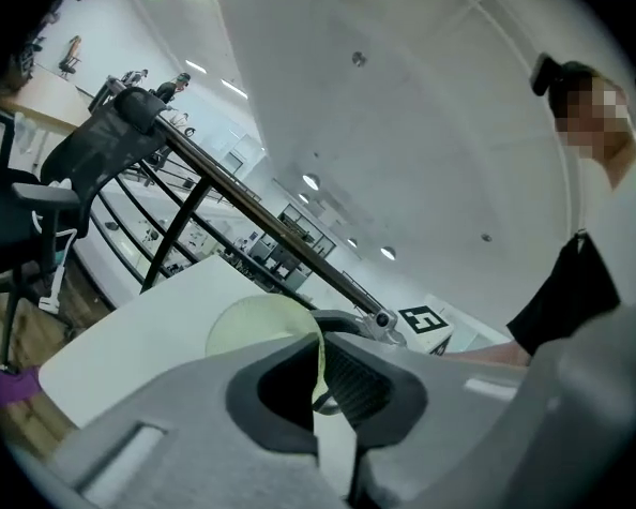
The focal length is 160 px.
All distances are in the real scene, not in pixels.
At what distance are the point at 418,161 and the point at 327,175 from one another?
2.942 m

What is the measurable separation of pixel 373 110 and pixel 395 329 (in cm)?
342.9

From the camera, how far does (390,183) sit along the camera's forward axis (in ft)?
11.834

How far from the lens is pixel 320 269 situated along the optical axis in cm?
75.4

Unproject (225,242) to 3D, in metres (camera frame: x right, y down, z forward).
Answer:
(-0.432, -0.056, 0.697)

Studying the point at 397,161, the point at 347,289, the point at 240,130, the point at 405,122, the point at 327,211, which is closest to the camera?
the point at 347,289

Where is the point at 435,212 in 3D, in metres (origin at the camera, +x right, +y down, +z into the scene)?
(2.821, -1.017, 3.334)

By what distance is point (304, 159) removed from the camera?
471.8cm

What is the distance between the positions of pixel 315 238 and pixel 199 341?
7347mm

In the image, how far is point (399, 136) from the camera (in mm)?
2410

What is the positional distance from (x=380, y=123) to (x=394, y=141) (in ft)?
1.454

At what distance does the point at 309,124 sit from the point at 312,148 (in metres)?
0.824

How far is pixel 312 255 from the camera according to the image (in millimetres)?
742

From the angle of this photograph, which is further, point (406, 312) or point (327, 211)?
point (327, 211)

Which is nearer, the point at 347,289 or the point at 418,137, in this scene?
the point at 347,289

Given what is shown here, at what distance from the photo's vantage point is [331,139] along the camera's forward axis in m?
3.438

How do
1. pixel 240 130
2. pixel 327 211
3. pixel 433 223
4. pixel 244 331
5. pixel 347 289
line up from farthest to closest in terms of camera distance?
pixel 327 211 > pixel 240 130 > pixel 433 223 > pixel 347 289 > pixel 244 331

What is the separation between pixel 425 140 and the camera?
2.157 meters

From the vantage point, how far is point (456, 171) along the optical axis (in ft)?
7.211

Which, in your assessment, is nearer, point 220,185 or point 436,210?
point 220,185

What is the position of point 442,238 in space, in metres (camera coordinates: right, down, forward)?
(3.403, -0.448, 3.761)

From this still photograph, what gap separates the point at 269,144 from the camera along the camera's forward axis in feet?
12.184

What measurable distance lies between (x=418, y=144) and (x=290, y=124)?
2836mm
